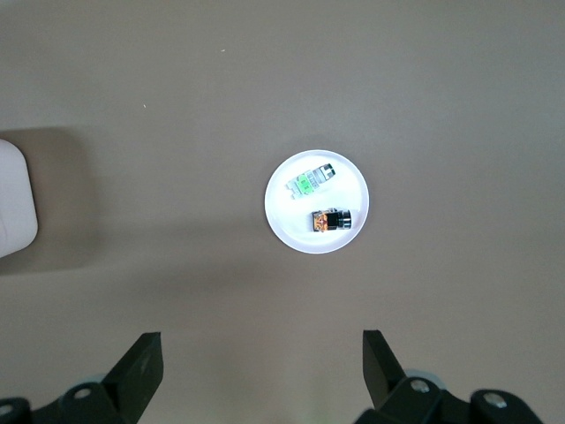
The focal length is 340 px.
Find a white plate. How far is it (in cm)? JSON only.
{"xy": [344, 192], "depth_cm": 61.4}
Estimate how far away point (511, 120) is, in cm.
60.5
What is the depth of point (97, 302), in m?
0.639
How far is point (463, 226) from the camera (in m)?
0.629
